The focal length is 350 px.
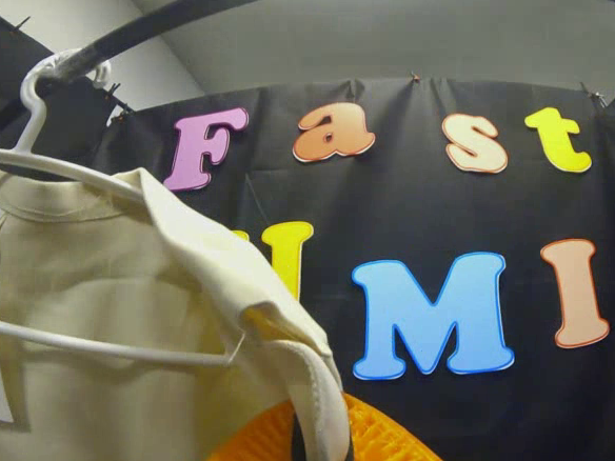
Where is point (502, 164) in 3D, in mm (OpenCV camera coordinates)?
(513, -206, 773)

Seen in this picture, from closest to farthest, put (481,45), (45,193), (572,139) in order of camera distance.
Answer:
(45,193) < (572,139) < (481,45)

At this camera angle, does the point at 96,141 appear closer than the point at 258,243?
No

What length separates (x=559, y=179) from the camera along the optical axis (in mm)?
712

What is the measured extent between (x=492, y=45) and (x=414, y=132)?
201.5 centimetres

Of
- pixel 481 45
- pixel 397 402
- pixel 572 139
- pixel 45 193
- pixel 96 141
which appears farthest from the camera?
pixel 481 45

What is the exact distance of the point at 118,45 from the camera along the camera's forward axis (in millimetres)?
137

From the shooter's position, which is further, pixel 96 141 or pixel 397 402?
pixel 96 141

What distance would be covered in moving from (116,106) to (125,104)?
4.5 cm

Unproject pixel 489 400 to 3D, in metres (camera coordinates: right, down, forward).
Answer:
(0.383, 0.404, 0.553)

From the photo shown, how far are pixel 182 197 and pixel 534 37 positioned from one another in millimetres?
2700

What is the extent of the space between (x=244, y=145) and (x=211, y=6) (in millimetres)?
876

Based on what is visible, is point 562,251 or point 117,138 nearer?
point 562,251

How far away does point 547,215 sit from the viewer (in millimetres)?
683

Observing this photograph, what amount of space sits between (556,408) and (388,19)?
8.559 ft

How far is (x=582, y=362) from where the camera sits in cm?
51.7

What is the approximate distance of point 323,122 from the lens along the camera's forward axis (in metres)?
0.952

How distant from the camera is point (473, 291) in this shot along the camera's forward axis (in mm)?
654

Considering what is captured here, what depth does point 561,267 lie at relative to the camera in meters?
0.617

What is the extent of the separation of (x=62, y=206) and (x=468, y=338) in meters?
0.717

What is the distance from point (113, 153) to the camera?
1.063m

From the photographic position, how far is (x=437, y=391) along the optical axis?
1.940 feet

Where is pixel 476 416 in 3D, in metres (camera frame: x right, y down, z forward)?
(0.356, 0.443, 0.547)
